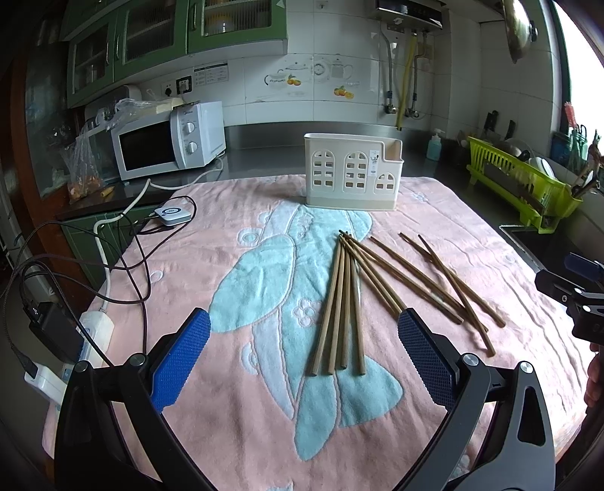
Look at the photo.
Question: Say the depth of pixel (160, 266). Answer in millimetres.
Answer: ~318mm

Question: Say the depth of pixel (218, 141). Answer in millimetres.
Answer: ~901mm

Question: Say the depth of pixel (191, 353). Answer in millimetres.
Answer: ~88mm

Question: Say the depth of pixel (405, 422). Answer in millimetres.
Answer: ~149mm

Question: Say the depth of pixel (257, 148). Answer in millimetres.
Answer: ~1059mm

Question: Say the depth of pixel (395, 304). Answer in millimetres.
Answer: ~256mm

